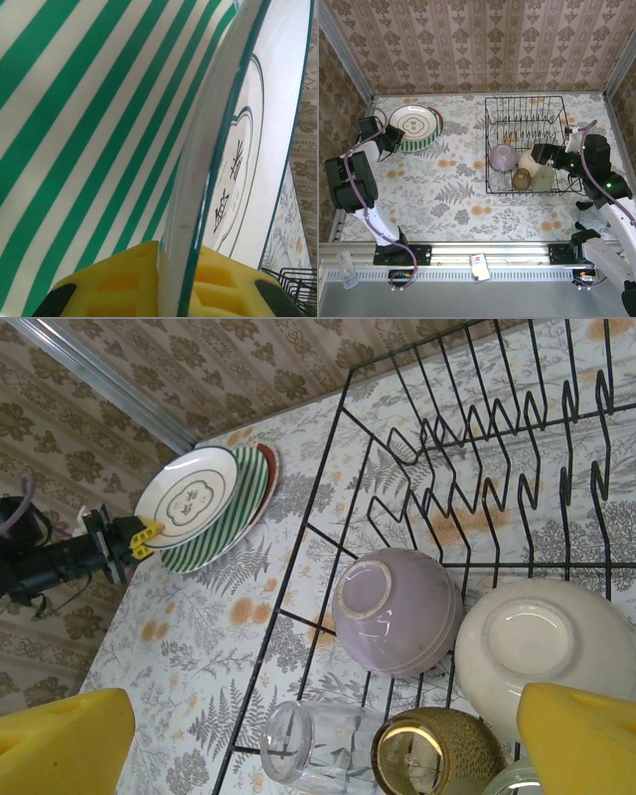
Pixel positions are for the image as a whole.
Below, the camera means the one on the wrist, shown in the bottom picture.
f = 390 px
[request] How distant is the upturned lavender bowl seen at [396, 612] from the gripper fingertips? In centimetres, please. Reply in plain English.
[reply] The upturned lavender bowl seen at [396, 612] is 20.6 centimetres away.
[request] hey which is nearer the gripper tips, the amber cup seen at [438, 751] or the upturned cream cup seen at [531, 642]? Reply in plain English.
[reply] The amber cup is nearer.
